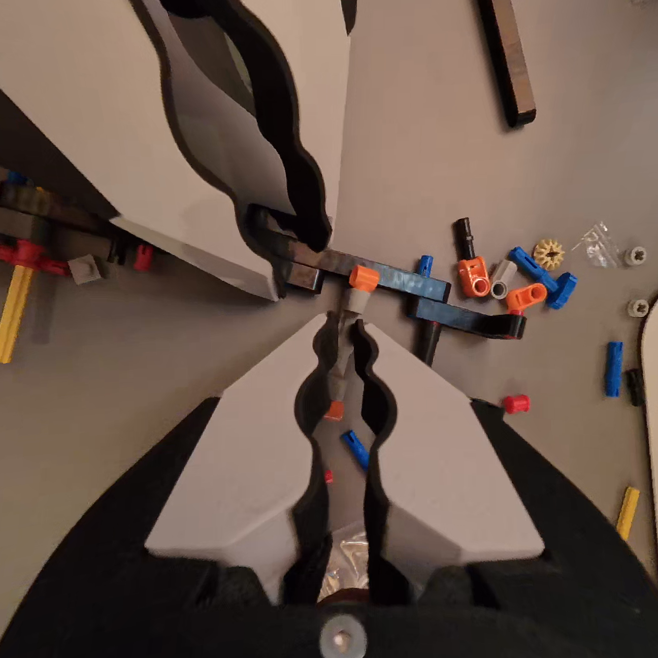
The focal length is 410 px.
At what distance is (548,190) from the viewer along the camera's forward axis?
167mm

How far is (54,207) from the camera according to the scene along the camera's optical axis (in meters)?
0.135

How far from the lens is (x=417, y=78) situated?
159mm

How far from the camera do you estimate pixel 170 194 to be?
9.4 cm

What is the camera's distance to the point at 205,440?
82 millimetres

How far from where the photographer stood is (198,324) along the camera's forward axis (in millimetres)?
150

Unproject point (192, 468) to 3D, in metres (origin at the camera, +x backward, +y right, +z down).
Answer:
(-0.076, -0.025, 0.027)

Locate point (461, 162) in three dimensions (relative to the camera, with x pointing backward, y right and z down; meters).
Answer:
(-0.162, 0.052, -0.064)

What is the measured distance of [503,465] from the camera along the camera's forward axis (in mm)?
74

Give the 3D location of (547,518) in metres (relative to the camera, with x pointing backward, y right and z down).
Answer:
(-0.064, 0.037, 0.032)

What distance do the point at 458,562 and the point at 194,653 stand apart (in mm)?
38

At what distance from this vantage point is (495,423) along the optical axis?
0.085 meters

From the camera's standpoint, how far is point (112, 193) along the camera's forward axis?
8.6cm

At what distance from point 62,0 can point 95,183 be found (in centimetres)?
2.7
